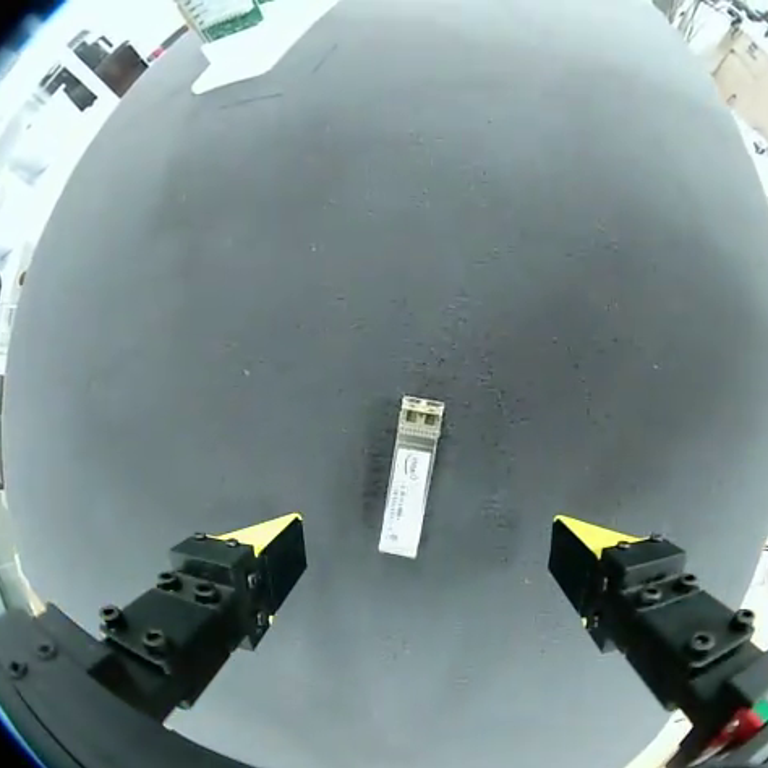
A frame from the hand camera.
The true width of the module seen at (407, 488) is 13 mm.
